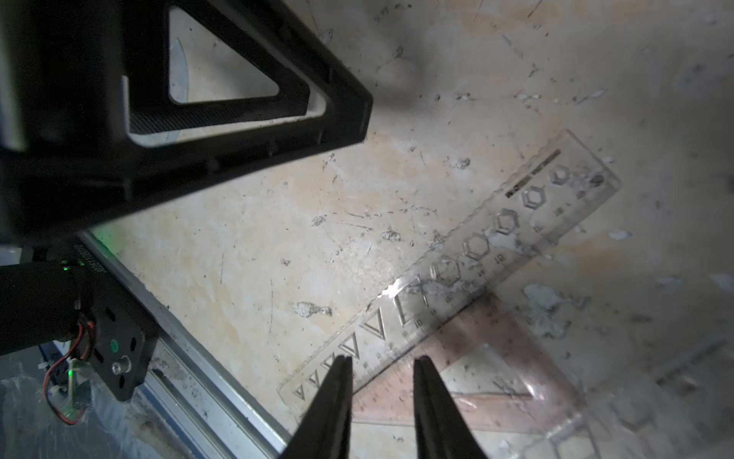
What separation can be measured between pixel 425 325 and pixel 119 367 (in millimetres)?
237

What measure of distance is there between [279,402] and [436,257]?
0.449 ft

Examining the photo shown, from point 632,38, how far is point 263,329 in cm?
22.9

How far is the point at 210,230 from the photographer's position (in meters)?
0.183

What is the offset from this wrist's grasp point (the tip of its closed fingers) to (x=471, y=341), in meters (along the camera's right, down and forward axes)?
(0.044, 0.003, 0.029)

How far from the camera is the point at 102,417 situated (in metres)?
0.222

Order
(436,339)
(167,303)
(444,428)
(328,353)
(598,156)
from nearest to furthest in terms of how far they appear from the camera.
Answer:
(444,428), (598,156), (436,339), (328,353), (167,303)

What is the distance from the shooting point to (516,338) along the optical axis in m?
0.117

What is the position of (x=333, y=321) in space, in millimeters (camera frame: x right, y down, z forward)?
(-26, 54, 150)

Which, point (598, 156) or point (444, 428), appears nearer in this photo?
point (444, 428)

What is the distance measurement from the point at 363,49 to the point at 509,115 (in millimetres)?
82

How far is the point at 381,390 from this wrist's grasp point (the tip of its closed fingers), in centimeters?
5.8

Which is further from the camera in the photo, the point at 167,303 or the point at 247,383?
the point at 167,303

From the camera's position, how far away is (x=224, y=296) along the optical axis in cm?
18.0

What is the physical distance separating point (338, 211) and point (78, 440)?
1.084ft

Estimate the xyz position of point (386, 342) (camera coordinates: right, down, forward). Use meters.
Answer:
(0.004, 0.060, 0.139)

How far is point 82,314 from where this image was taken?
8.28 inches

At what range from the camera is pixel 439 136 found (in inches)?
4.94

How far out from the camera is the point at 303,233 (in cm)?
15.5

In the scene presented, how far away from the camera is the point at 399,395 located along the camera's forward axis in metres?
0.137

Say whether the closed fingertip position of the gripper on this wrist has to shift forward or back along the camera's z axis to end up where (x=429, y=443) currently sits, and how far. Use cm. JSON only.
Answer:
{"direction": "back", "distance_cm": 3.5}

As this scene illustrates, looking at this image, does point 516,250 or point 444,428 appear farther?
point 516,250

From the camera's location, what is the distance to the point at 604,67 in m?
0.102

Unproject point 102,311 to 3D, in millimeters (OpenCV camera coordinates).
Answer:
(-227, 67, 210)

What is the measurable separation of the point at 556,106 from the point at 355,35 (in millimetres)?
104

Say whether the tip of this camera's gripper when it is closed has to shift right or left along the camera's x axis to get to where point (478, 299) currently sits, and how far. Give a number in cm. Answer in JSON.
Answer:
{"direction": "right", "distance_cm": 4.7}

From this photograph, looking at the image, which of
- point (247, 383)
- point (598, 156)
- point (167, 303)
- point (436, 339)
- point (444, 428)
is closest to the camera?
point (444, 428)
